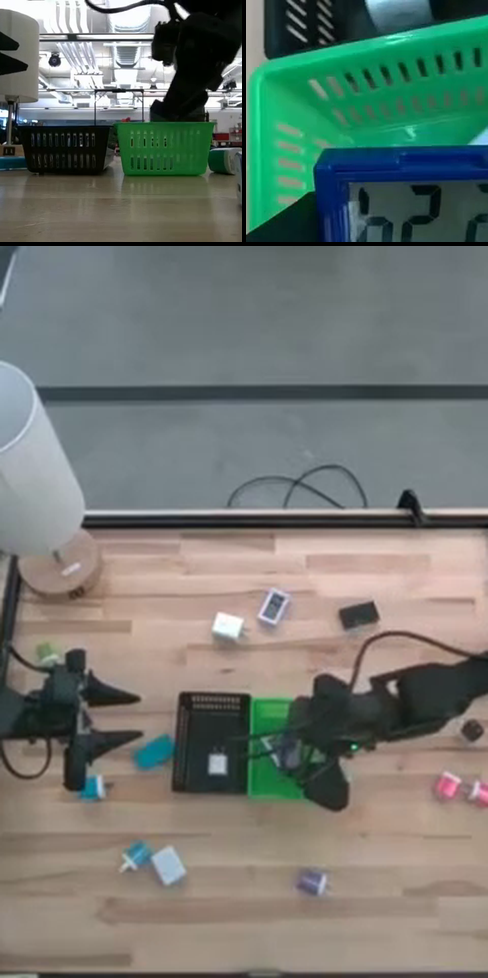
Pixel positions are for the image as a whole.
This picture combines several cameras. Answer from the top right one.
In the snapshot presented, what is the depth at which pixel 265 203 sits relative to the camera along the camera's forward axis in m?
0.13

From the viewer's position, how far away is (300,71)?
145 millimetres

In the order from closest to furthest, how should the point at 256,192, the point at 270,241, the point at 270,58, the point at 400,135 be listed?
the point at 270,241 < the point at 256,192 < the point at 270,58 < the point at 400,135

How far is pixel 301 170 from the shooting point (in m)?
0.15

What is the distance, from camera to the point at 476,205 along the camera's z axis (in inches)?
3.62

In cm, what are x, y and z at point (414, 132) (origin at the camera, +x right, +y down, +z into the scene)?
(2.2, 0.5, 17.8)

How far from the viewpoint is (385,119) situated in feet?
0.58

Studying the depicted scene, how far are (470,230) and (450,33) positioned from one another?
6.7cm

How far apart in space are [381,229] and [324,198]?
0.02 meters

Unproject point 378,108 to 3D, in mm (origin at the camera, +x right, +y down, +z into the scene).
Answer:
(5, -5, 169)

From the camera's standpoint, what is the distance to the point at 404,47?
0.14 m

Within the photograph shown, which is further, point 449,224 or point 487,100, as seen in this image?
point 487,100

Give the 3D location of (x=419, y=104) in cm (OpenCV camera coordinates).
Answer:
(2.3, -0.7, 16.8)

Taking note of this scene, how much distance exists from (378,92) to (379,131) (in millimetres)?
29

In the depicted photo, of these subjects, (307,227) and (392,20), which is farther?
(392,20)

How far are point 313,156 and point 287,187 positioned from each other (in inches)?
0.89

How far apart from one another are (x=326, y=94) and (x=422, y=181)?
75mm

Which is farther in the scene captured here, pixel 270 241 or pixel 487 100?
pixel 487 100

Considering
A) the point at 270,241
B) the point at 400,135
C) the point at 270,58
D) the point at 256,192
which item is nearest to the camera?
the point at 270,241

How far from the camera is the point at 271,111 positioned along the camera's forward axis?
0.481ft

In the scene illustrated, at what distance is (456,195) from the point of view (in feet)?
0.30

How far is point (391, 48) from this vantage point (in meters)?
0.14

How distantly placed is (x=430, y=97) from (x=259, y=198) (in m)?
0.08
